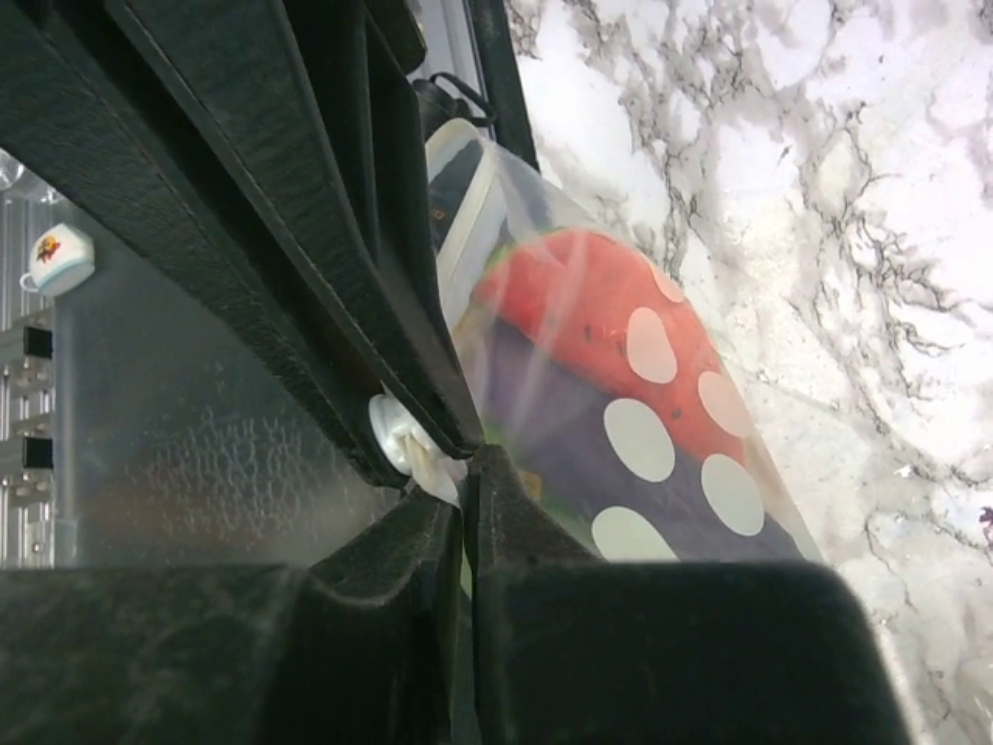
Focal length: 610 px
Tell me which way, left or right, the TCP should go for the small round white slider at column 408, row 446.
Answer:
Left!
